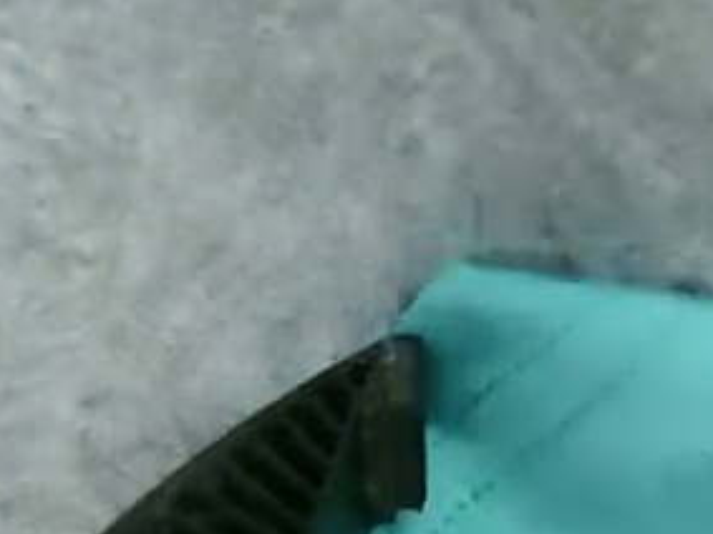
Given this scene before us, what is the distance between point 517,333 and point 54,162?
0.049 m

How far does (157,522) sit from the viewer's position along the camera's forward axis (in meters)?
0.101

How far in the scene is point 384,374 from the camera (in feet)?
0.387

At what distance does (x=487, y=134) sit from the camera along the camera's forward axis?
0.106 metres

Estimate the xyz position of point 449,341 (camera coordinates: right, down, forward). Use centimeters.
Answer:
(1.0, 0.8, 11.8)

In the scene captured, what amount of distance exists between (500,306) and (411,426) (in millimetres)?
15

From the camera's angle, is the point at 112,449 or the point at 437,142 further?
the point at 112,449

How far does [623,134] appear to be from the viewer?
10.4 centimetres

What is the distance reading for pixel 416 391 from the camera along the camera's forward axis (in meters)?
0.117

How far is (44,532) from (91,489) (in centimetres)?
1.1

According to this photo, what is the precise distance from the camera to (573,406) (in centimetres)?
12.1

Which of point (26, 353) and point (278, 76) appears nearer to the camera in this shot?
point (278, 76)

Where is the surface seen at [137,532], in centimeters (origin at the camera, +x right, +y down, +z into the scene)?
(-1.8, 2.2, 10.0)

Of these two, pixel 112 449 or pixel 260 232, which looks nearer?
pixel 260 232

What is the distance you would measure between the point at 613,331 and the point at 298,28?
0.044m

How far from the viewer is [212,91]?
0.352 feet

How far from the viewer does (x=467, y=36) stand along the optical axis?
3.94 inches

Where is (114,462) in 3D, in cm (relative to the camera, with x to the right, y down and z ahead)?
(-2.8, 2.3, 13.9)

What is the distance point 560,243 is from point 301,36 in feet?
0.107

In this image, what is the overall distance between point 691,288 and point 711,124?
0.018 meters

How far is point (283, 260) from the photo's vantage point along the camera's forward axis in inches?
4.65
